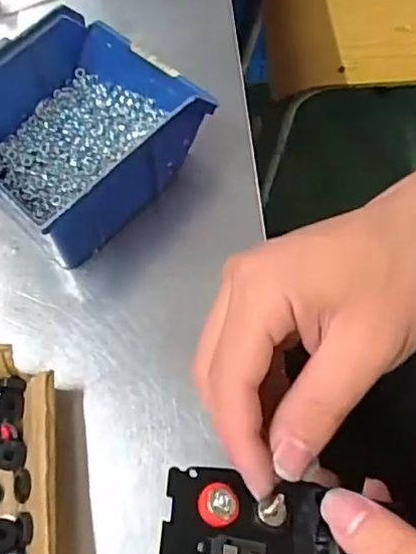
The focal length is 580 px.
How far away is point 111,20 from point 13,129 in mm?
136

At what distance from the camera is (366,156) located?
1.45 m

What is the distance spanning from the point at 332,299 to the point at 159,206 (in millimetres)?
182

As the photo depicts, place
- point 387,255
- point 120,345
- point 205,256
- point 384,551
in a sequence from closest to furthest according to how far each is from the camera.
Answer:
1. point 384,551
2. point 387,255
3. point 120,345
4. point 205,256

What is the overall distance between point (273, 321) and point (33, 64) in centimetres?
27.5

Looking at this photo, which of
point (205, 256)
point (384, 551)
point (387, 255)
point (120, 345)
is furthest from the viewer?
point (205, 256)

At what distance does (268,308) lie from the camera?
0.738ft

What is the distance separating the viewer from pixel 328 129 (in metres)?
1.35

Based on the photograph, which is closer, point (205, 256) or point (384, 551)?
point (384, 551)

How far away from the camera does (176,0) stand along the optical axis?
45.6 cm

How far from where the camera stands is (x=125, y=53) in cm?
38.1

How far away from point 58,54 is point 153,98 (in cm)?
7.9

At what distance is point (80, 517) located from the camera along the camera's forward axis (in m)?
0.31

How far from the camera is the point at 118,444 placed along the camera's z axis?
0.31m

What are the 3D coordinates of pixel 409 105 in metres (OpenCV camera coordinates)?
(0.437, -0.379, 1.317)

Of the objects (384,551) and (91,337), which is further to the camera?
(91,337)

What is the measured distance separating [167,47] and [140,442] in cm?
30.2

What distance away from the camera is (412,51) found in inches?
34.57

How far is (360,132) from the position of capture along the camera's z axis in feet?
4.52

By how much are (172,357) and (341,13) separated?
0.78m

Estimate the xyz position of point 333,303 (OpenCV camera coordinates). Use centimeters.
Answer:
(4.7, 1.0, 22.8)

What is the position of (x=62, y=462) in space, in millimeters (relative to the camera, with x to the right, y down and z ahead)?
(-79, 99, 311)

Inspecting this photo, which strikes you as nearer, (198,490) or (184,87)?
(198,490)
